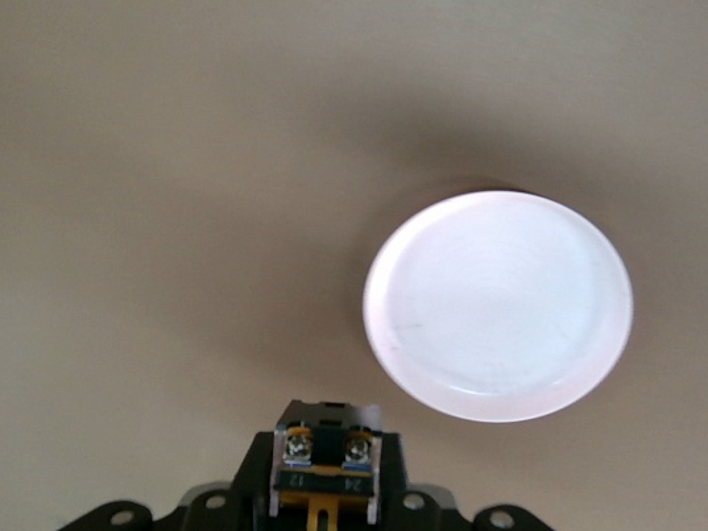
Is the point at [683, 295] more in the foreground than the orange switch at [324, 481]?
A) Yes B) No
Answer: B)
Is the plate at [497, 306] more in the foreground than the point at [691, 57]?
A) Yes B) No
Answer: B)
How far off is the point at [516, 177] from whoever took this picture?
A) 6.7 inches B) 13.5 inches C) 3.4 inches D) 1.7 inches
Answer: B)
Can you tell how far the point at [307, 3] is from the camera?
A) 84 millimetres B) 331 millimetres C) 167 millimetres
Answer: B)
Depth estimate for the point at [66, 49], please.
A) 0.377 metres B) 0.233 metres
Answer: A)
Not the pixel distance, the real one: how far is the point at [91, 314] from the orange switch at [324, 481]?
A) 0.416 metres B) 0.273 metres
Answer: A)
